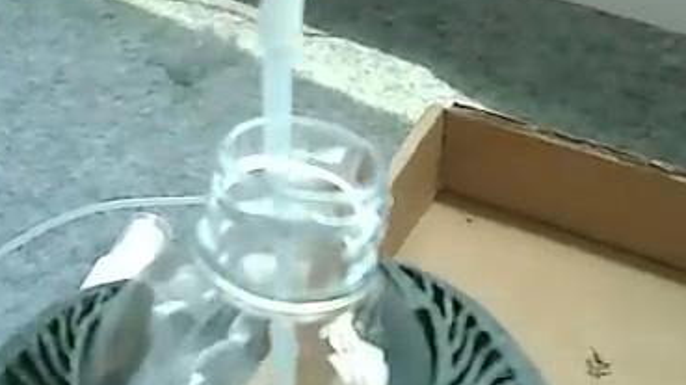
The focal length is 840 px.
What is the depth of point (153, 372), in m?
0.100
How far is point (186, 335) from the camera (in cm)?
10.2
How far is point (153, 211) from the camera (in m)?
0.331
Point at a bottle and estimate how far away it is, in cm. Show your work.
Position in the image: (255, 384)
Edges: (93, 343), (424, 343)
Apparent size = 424 − 93 = 331 px
Physical size ≈ 4.0 cm
Distance = focal length × physical size / apparent size = 840 × 4.0 / 331 = 10.2 cm
